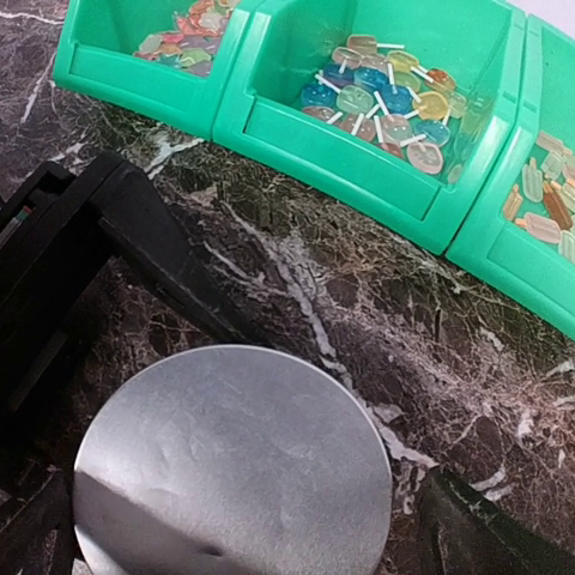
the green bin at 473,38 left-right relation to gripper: right
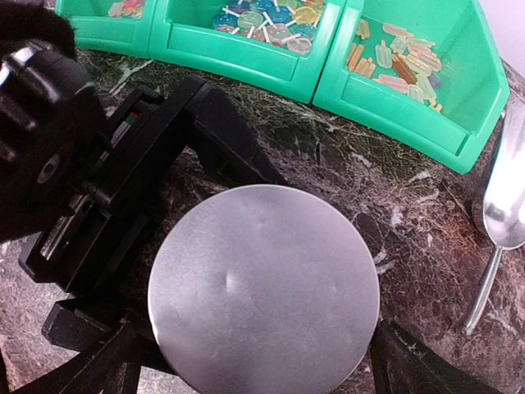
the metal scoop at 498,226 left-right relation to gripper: right
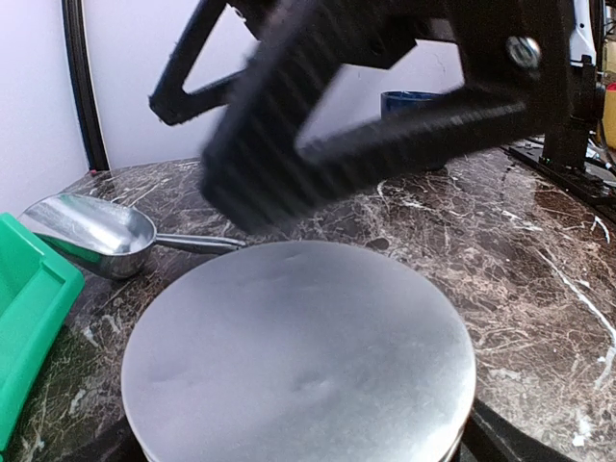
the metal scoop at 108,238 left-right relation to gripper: left
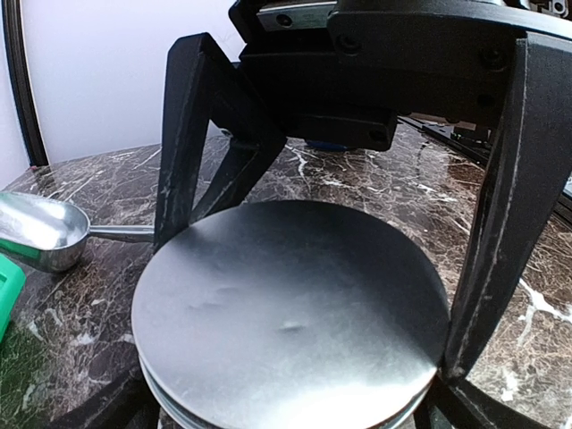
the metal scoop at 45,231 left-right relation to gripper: left
